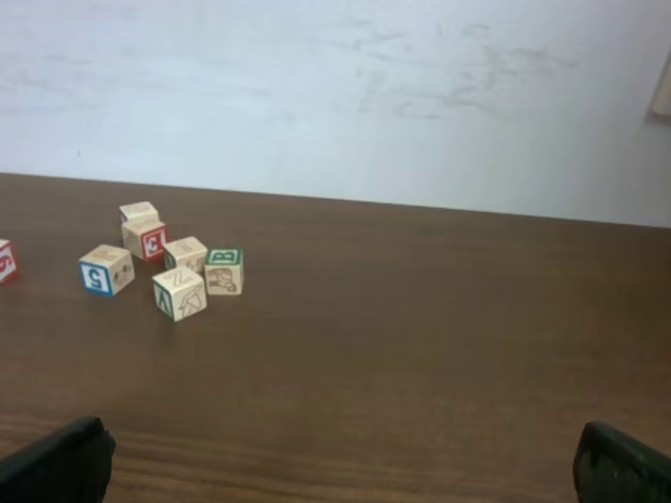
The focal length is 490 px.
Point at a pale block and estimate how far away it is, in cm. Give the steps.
Position in the image: (176, 284)
Endpoints: (156, 302), (203, 283)
Apparent size = sqrt((203 - 156)**2 + (302 - 283)**2) = 51 px
Actual size ~ 4.2 cm
Depth = focal length * actual size / apparent size = 490 * 4.2 / 51 = 40.4 cm
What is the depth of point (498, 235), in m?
0.570
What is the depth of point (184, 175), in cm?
61.8
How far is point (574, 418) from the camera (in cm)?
33.0
